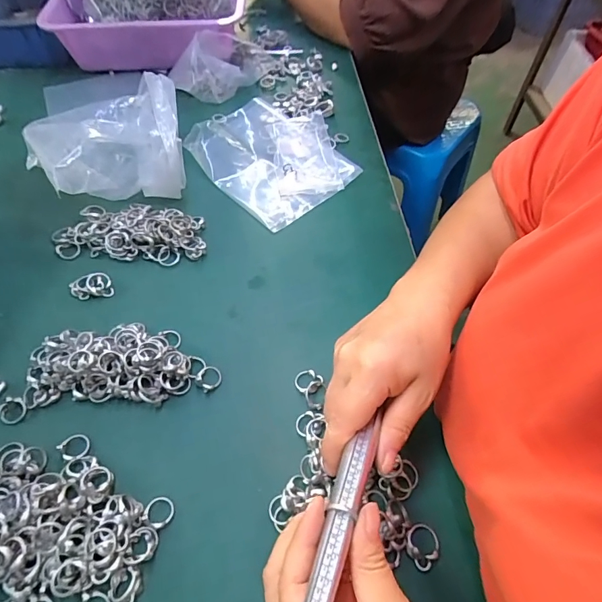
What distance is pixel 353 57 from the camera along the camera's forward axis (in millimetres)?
667

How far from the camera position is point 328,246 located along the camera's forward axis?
460mm

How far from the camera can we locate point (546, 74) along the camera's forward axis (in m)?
1.43

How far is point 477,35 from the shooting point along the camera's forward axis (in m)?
0.76

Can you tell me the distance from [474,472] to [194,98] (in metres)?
0.59

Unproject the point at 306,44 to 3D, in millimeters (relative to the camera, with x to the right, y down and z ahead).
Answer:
(10, -425, 678)

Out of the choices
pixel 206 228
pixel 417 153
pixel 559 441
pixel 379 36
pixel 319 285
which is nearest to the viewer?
pixel 559 441

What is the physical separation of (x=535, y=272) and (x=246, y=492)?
25.7cm

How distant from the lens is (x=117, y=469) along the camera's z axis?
0.32 meters

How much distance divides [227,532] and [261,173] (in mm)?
406

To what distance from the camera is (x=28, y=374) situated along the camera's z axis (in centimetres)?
36.6

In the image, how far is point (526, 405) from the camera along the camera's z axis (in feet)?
0.76

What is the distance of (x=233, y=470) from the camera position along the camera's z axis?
1.088 ft

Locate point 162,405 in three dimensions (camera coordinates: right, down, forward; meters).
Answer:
(-0.119, 0.091, 0.354)

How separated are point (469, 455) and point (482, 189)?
22.5 cm

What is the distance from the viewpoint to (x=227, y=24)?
59.3 cm

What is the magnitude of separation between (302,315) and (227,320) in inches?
2.95

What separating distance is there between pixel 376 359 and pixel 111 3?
685 millimetres

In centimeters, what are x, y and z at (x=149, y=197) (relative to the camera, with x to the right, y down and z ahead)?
(-18.3, -12.5, 49.5)

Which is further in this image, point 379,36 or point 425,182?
point 425,182

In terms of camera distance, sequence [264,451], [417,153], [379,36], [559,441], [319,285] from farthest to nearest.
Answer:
[417,153] > [379,36] > [319,285] > [264,451] > [559,441]

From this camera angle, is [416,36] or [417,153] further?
[417,153]

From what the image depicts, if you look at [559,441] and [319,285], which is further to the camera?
[319,285]
